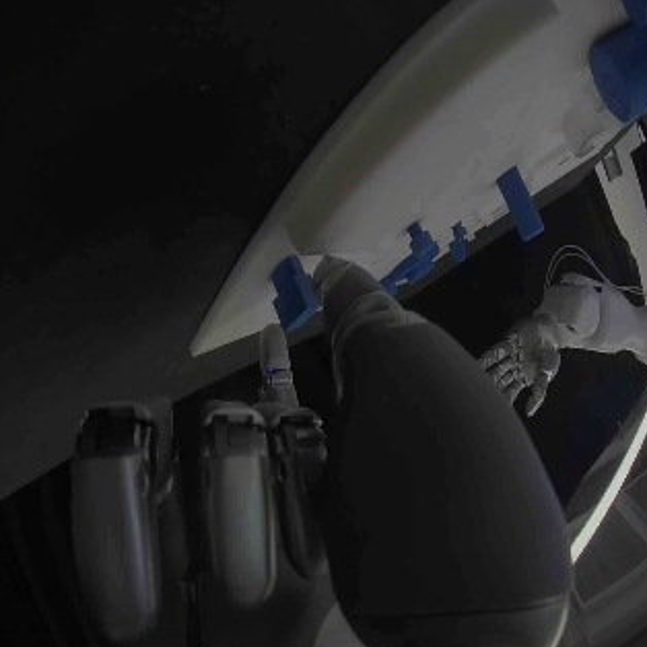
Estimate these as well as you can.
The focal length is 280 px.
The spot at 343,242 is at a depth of 5 inches.
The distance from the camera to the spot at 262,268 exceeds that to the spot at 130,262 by 2 inches.
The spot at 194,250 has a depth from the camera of 4 inches.
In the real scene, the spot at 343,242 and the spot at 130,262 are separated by 3 inches, point to point.
